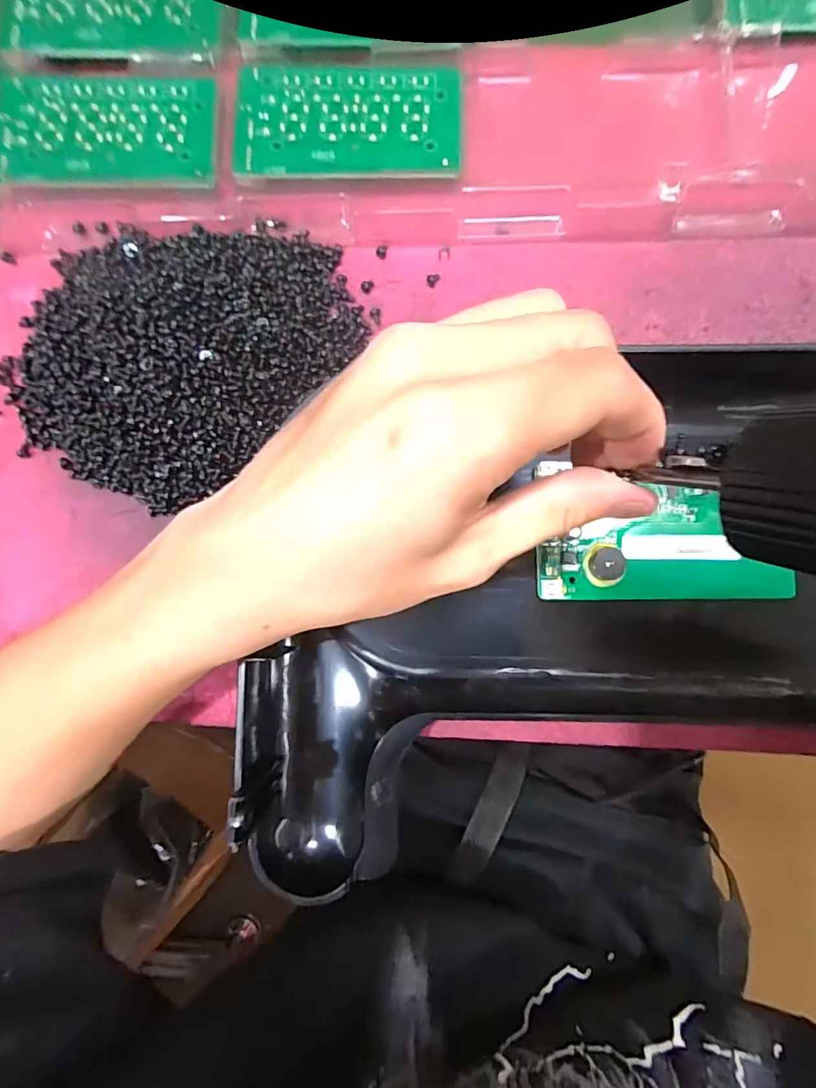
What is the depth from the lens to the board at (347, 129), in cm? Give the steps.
Opposite edges: (234, 122), (462, 122)
True size parallel to the image plane ~ 10.7 cm
Size in pixels = 462 - 234 = 228 px
Focal length ~ 510 px
Depth = focal length * true size / size in pixels = 510 * 10.7 / 228 = 23.9 cm
